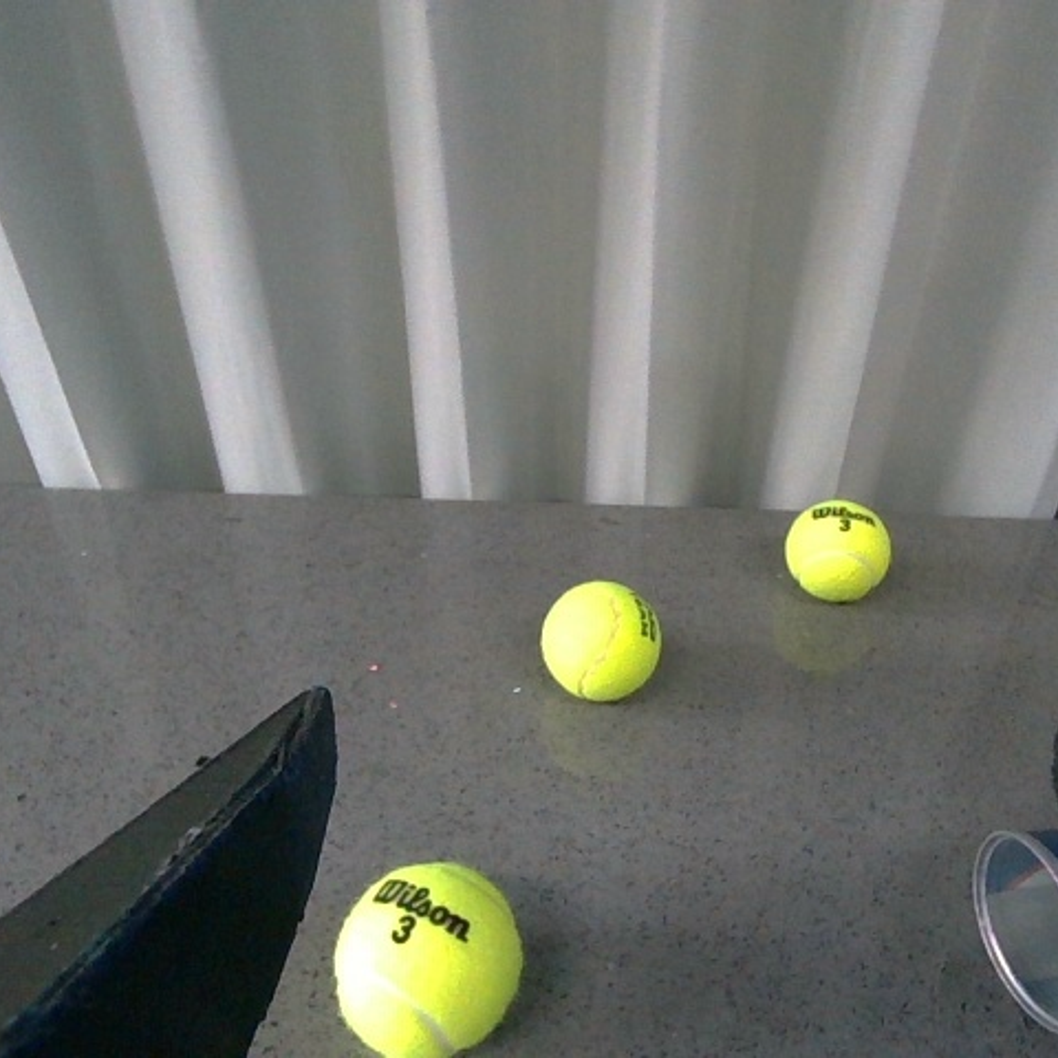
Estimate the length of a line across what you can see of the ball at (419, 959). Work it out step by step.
Real span ≈ 6.7 cm
Endpoints: (333, 959), (521, 959)
Apparent span = 521 - 333 = 188 px
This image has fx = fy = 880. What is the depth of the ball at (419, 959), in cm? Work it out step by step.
Distance = focal length · real span / apparent span = 880 · 6.7 / 188 = 31.4 cm
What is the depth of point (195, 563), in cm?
60.9
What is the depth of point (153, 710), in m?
0.48
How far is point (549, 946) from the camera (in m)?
0.37
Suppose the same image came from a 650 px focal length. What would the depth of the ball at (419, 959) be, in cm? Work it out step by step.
Distance = focal length · real span / apparent span = 650 · 6.7 / 188 = 23.2 cm
